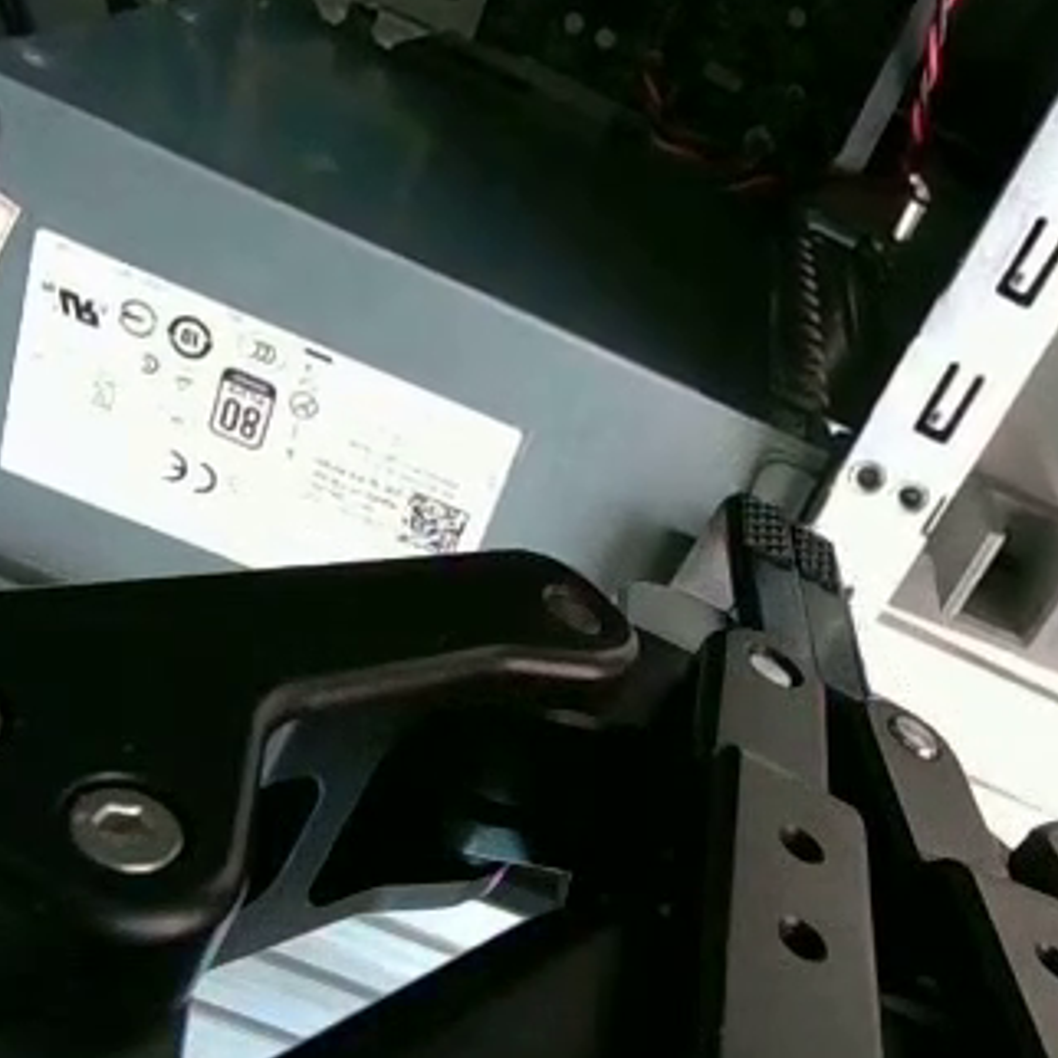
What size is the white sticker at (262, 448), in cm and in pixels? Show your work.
Physical size ≈ 7.8 cm
Edges: (17, 346), (481, 540)
Apparent size = √((481 − 17)² + (540 − 346)²) = 503 px
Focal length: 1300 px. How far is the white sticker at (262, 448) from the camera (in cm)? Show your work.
Depth = focal length × physical size ÷ apparent size = 1300 × 7.8 ÷ 503 = 20.2 cm
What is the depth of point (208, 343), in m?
0.201
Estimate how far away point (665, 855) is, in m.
0.102
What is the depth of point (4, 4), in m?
0.311
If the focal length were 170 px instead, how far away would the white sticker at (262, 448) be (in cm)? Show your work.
Depth = focal length × physical size ÷ apparent size = 170 × 7.8 ÷ 503 = 2.6 cm
